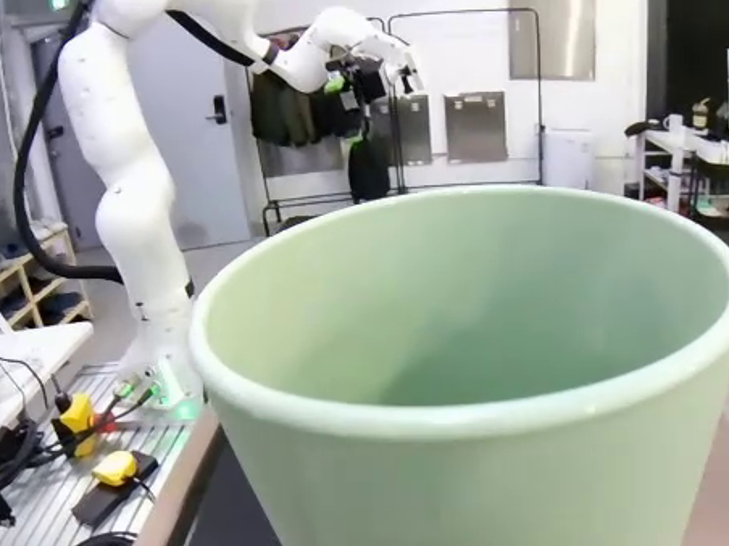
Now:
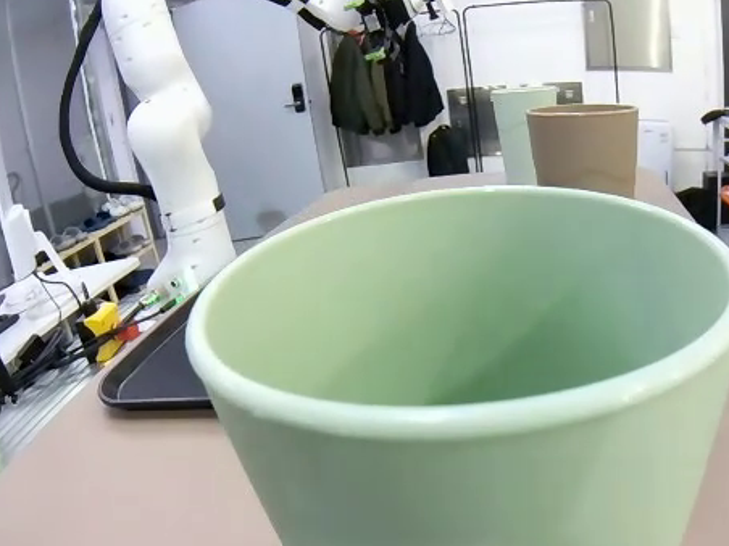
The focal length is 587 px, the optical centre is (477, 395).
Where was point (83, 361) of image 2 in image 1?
[62, 458]
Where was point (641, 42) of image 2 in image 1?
[564, 51]
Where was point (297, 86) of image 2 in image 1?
[219, 97]
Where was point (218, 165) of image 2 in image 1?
hidden
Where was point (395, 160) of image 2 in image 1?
[315, 170]
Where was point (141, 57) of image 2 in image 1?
[104, 135]
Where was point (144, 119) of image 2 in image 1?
[115, 210]
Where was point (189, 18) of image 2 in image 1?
hidden
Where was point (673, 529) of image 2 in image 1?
on the gripper
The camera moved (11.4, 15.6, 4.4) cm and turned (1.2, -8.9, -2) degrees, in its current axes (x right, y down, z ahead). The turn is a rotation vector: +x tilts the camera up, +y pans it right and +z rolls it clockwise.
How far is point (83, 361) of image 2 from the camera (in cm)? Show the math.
In image 1: (62, 458)
Lens distortion: too large to triangulate
Estimated depth ~ 86.6 cm
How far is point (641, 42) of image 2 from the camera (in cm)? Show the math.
In image 1: (564, 51)
Lens distortion: too large to triangulate
Estimated depth ~ 340.5 cm
